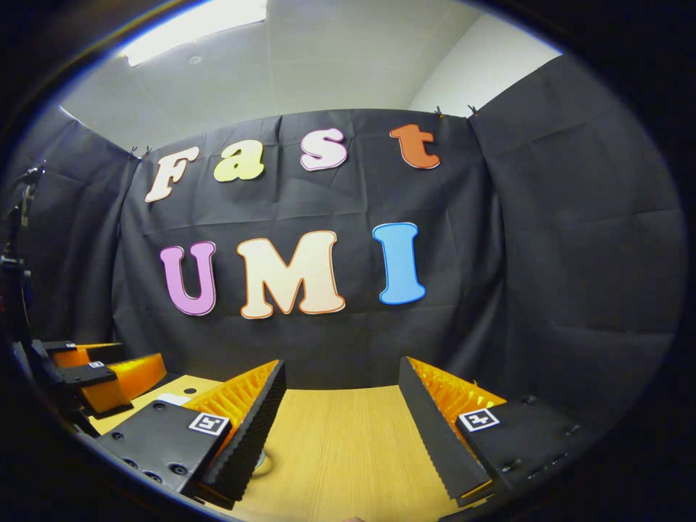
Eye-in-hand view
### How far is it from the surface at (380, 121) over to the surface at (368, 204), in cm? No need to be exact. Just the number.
53

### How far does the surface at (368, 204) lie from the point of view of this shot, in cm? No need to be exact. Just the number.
87

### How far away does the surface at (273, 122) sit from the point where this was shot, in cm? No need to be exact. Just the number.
95

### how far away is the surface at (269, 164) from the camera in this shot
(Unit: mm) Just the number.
901

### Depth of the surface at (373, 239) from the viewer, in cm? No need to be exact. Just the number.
84

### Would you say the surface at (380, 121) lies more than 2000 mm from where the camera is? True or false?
false

